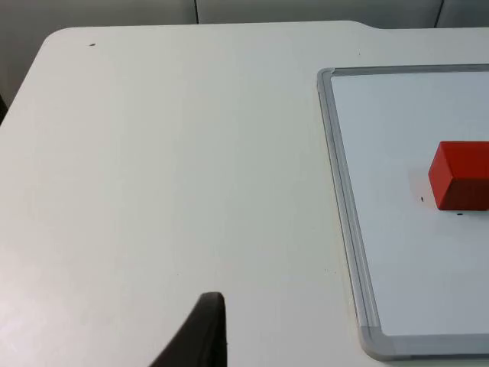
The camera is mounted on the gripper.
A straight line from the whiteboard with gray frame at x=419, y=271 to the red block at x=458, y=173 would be 3.9 inches long.
